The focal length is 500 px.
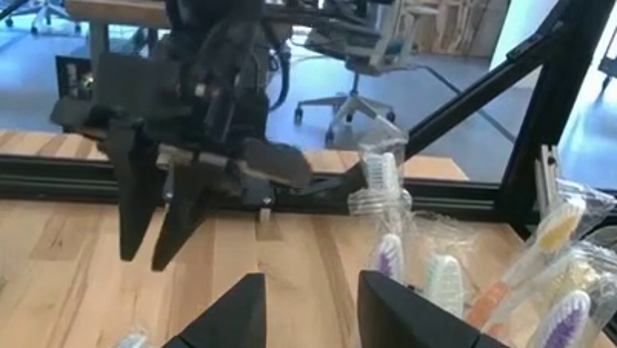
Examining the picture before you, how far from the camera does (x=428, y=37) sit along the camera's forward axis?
501.9 cm

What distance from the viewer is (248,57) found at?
0.34 m

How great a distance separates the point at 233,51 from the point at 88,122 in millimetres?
109

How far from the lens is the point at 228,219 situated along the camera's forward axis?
1.831 feet

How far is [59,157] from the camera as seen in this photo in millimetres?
596

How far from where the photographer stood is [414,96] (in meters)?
3.82

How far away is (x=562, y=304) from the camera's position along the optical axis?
196mm

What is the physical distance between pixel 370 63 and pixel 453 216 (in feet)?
7.56

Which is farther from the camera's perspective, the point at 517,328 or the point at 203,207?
the point at 203,207

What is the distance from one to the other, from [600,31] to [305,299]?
1.323 feet

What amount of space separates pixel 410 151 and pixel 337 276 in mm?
169

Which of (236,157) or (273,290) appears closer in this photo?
(236,157)

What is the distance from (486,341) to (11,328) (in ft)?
1.34

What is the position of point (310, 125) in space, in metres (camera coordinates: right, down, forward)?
(0.002, -0.306, 3.210)

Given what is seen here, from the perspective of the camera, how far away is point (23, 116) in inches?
104.07

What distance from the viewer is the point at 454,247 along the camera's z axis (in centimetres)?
55.2

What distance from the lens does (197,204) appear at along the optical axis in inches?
12.71

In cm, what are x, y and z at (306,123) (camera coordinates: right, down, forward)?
(-1.8, -31.9, 323.4)

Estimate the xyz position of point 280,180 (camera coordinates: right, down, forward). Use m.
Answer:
(-0.017, 0.004, 0.300)

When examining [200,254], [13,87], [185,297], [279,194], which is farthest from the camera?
[13,87]

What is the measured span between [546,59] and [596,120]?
3687 mm

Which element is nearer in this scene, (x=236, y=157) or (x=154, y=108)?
(x=154, y=108)

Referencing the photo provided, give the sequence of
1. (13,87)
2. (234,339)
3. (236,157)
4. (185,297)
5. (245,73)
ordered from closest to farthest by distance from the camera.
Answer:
(234,339), (236,157), (245,73), (185,297), (13,87)
